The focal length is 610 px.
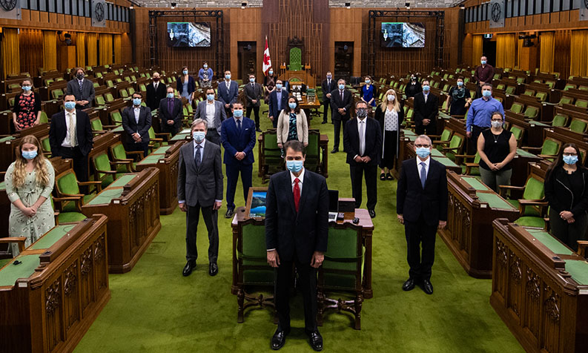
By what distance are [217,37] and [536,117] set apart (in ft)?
59.0

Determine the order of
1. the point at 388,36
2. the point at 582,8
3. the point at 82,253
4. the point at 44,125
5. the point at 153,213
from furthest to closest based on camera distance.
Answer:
the point at 388,36 → the point at 582,8 → the point at 44,125 → the point at 153,213 → the point at 82,253

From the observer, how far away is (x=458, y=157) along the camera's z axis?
939 cm

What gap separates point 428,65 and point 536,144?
18.2 metres

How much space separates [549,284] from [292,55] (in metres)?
23.4

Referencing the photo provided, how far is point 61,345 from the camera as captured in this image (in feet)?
14.8

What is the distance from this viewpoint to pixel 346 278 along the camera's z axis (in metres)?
5.29

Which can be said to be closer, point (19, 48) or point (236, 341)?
point (236, 341)

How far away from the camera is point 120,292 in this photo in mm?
5809

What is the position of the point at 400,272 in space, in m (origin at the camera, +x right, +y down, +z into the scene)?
(1.12, 1.01, 6.38)

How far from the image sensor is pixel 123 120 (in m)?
9.67

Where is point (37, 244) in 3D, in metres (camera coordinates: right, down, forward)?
(-2.12, 0.56, 5.04)

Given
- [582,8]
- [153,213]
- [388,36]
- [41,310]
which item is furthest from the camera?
[388,36]

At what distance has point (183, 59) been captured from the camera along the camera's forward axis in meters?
28.1

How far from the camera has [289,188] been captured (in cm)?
444

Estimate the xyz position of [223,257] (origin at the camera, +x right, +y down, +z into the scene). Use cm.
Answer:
(-78, 90, 675)

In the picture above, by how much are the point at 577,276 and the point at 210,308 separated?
3009 millimetres

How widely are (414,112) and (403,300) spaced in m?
5.69

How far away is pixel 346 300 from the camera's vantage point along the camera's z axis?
533 centimetres

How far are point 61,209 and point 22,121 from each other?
3.76 metres

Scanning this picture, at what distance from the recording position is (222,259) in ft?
21.9

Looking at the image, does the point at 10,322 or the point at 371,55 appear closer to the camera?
the point at 10,322

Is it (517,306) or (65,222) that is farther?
(65,222)
